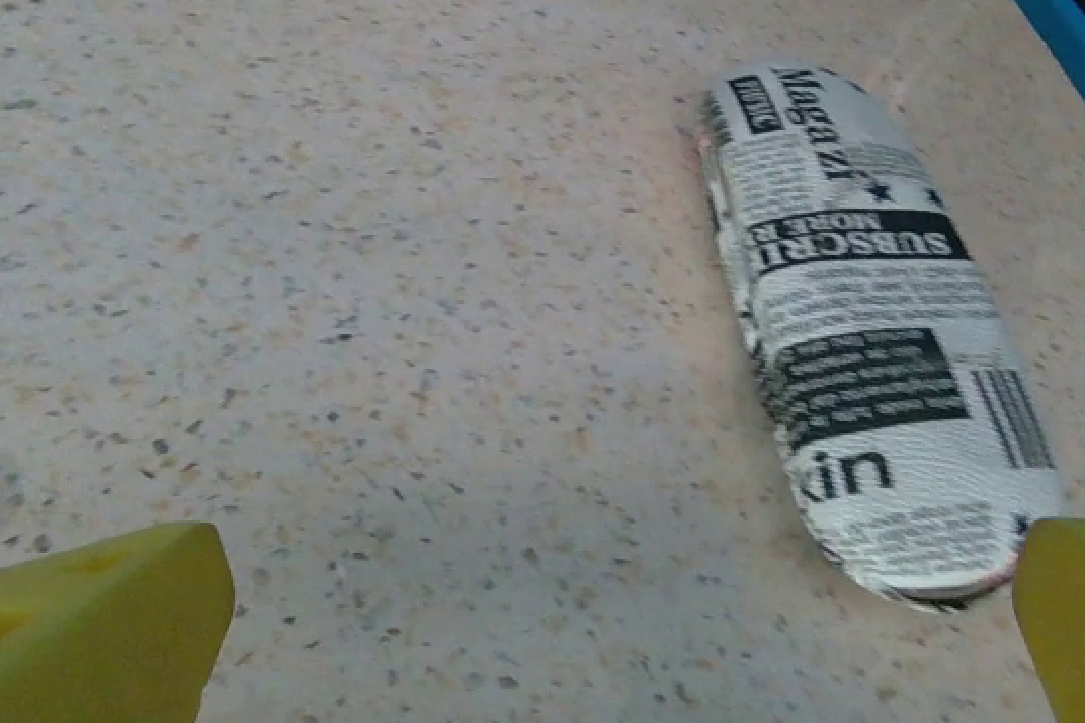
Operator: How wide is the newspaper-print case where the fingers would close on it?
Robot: Roughly 6.2 centimeters.
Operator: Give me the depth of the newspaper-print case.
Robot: Roughly 18.3 centimeters.
